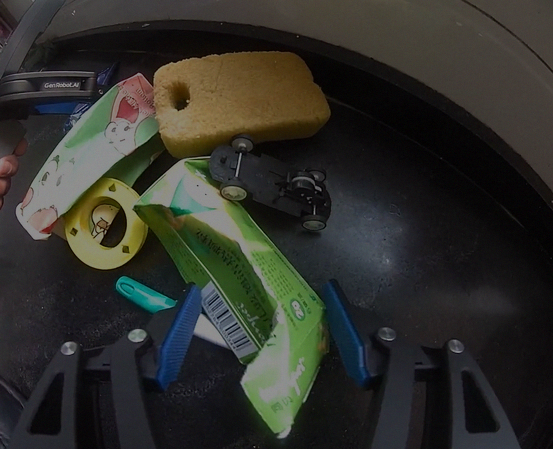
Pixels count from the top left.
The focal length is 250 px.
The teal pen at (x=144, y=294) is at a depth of 13.0 centimeters.
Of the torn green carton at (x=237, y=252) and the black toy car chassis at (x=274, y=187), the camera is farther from the black toy car chassis.
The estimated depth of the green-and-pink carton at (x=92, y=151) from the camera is 11.9 centimeters.
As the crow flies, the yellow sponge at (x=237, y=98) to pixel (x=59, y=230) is 14.5 centimeters.
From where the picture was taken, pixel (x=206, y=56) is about 12.7 centimeters away.
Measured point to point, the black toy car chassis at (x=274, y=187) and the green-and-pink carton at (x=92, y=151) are 11.8 centimeters apart.
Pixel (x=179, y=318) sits 8.5 centimeters from the camera.
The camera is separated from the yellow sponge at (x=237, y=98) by 12.7 centimeters.
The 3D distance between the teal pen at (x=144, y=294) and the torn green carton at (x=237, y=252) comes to 7.3 centimeters.
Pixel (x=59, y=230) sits 11.9 centimeters from the camera.
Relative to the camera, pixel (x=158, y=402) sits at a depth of 11.9 centimeters.
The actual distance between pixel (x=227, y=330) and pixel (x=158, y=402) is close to 8.1 centimeters.
